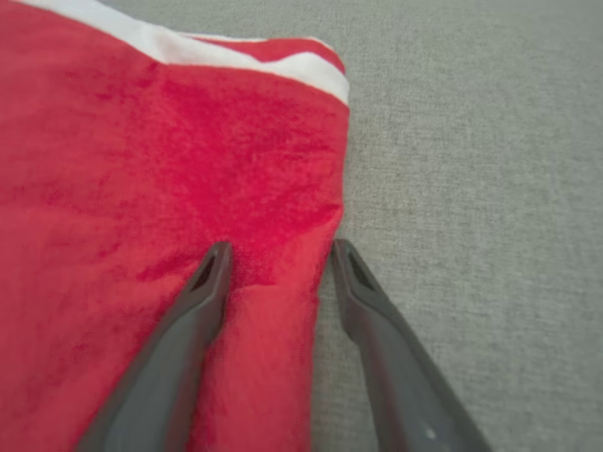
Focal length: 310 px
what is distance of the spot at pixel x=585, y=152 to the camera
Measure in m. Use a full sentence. In camera coordinates, the spot at pixel x=585, y=152 has a depth of 0.127 m.
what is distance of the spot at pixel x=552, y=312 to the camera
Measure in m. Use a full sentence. In camera coordinates, the spot at pixel x=552, y=312 has a depth of 0.096 m.
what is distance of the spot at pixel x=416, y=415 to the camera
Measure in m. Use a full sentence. In camera coordinates, the spot at pixel x=416, y=415 has a depth of 0.061 m.
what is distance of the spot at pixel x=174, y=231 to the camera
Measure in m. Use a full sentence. In camera coordinates, the spot at pixel x=174, y=231 has a depth of 0.100 m.
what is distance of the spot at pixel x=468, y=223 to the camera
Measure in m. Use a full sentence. In camera coordinates, the spot at pixel x=468, y=223 has a depth of 0.110 m.
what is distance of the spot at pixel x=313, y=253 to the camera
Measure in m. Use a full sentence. In camera coordinates, the spot at pixel x=313, y=253 has a depth of 0.097 m.
